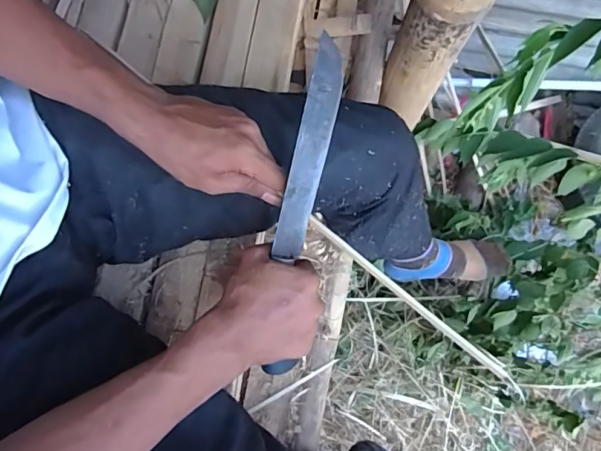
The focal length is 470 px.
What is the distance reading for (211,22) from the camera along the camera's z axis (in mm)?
585

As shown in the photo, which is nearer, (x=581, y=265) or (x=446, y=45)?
(x=446, y=45)

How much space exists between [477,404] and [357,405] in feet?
0.925

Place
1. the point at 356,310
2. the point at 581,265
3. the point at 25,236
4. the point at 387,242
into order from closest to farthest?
the point at 25,236, the point at 387,242, the point at 581,265, the point at 356,310

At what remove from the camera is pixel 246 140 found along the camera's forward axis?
37.6cm

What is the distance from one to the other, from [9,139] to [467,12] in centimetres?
44.6

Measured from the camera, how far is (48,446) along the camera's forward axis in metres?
0.310

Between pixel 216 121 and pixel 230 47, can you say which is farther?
pixel 230 47

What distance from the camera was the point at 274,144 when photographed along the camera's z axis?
434 millimetres

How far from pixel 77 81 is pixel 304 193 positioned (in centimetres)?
19.6

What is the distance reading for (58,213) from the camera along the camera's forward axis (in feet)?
1.266

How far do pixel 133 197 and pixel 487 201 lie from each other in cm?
108.5

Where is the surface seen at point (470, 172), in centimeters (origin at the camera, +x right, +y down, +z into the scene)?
(47.7, -14.8, 132.1)

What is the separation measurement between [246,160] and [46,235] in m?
0.172

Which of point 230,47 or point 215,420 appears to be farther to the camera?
point 230,47

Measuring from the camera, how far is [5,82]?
400 millimetres

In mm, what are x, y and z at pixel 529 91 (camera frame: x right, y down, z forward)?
(293, -171, 602)

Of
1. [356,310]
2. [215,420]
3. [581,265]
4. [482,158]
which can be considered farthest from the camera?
[356,310]

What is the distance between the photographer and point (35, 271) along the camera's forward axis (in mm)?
392

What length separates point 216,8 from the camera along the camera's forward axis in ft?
1.929

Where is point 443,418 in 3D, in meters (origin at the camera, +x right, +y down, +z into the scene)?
(0.326, 0.440, 1.073)

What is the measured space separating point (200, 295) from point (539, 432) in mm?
1064

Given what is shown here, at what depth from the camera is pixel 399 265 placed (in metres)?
0.839
